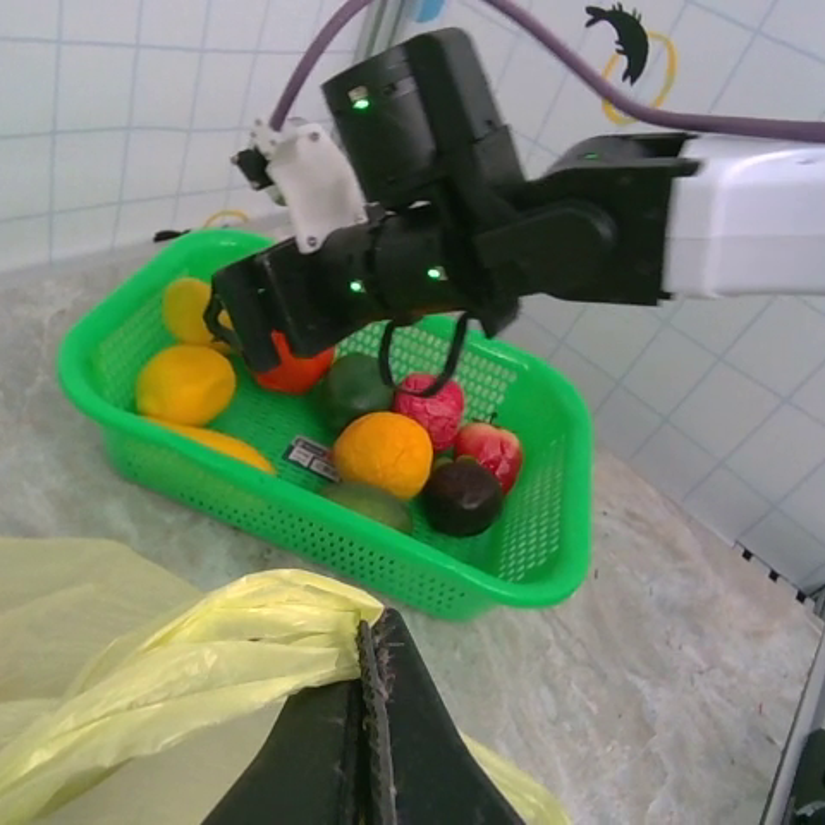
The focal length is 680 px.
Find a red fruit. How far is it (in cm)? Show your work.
Location: (494, 446)
Endpoints: (463, 428), (519, 470)
Apparent size = √((519 − 463)² + (470 − 428)²) = 70 px
Actual size ≈ 5.8 cm
Depth = focal length × actual size ÷ apparent size = 680 × 5.8 ÷ 70 = 56.3 cm
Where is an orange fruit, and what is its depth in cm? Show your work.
Location: (385, 454)
Endpoints: (339, 436), (431, 467)
Apparent size = √((431 − 339)² + (467 − 436)²) = 97 px
Actual size ≈ 7.3 cm
Depth = focal length × actual size ÷ apparent size = 680 × 7.3 ÷ 97 = 51.2 cm
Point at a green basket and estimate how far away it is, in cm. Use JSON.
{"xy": [531, 559], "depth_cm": 47.6}
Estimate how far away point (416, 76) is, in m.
0.288
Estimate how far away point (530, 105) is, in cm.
71.1
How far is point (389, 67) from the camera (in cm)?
28.8
